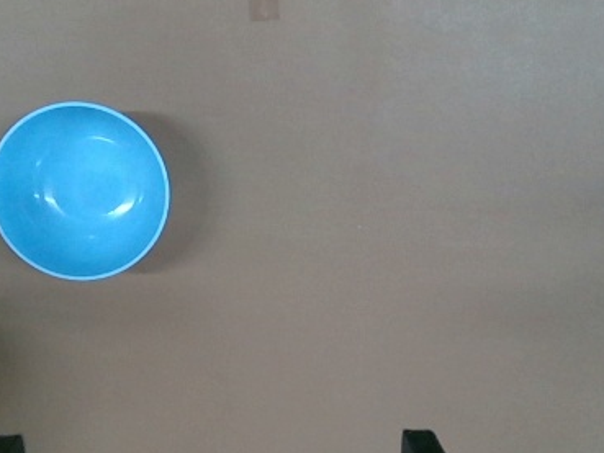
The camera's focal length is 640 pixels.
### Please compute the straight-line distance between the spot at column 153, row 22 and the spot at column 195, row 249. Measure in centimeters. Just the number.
18.9

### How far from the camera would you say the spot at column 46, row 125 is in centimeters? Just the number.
46.8

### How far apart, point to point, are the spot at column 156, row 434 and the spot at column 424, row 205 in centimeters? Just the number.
31.1

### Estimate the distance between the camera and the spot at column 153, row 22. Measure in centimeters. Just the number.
49.4

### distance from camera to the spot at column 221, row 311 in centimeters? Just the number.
54.8

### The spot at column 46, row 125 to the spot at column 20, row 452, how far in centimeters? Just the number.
37.2

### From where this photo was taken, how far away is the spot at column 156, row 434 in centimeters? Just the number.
56.5

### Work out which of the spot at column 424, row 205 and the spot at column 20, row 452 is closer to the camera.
spot at column 20, row 452

